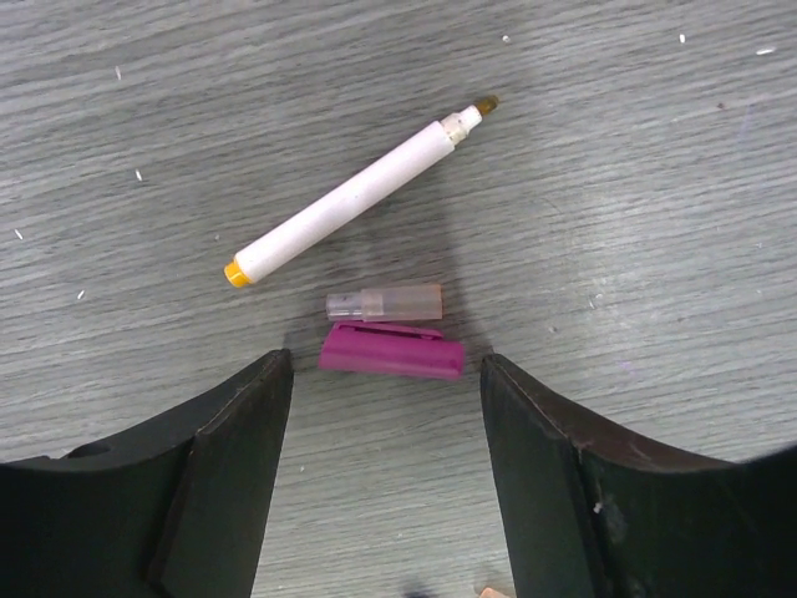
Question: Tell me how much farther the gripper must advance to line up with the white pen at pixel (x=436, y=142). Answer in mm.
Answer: 33

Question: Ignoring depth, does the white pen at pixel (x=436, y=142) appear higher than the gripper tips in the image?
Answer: yes

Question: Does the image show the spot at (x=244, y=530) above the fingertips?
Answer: no

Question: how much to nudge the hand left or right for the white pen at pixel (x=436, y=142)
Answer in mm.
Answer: right 14

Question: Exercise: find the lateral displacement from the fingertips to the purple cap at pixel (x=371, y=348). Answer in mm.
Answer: left 4

